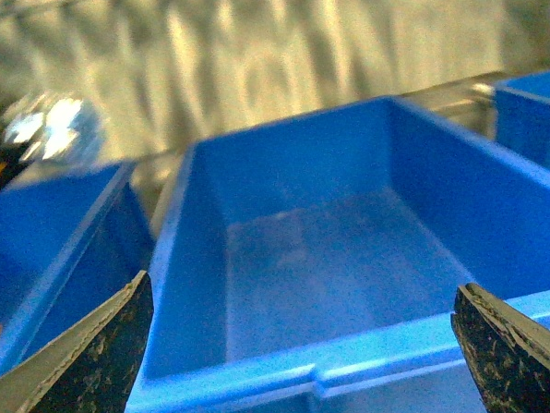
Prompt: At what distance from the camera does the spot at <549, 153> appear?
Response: I'd estimate 19.0 inches.

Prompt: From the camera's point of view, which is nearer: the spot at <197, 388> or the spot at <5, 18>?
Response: Pretty sure it's the spot at <197, 388>.

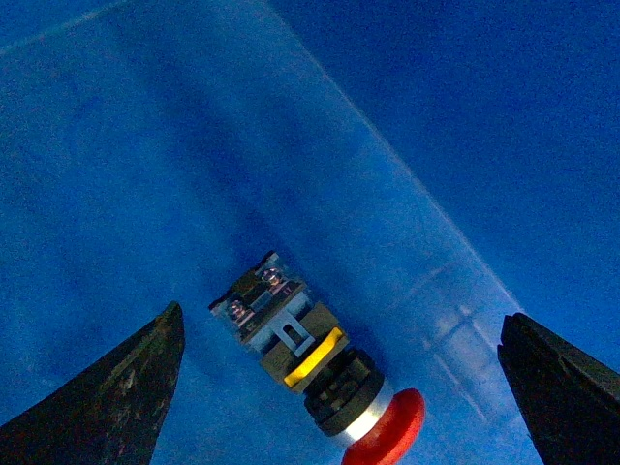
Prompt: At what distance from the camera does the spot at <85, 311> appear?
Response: I'd estimate 7.3 inches.

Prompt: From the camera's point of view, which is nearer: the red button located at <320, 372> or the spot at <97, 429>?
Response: Pretty sure it's the spot at <97, 429>.

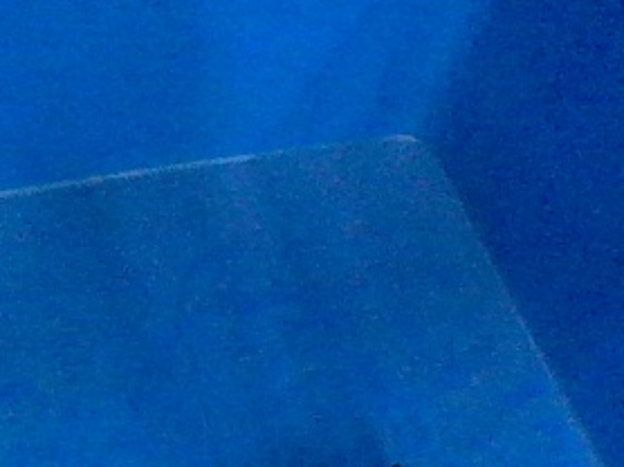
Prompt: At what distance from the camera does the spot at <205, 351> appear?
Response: I'd estimate 12.1 inches.

